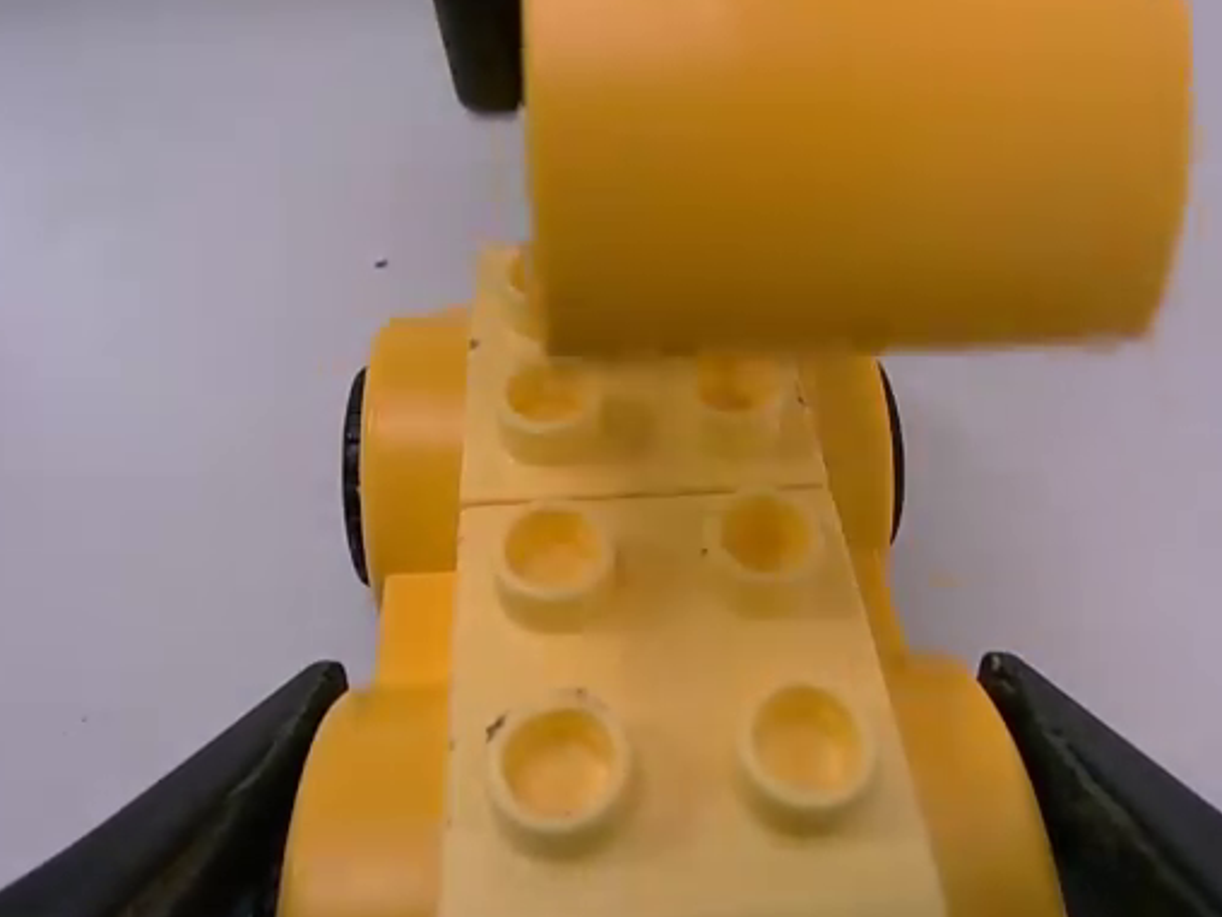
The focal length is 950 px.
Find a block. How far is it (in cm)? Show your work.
Location: (677, 764)
Edges: (451, 710), (888, 710)
Span in the image = 888 - 451 = 437 px
Actual span ~ 3.1 cm
Depth = focal length * actual span / span in the image = 950 * 3.1 / 437 = 6.7 cm
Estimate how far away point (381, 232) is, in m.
0.17
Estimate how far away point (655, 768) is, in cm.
6.4
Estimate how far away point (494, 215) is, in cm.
17.3
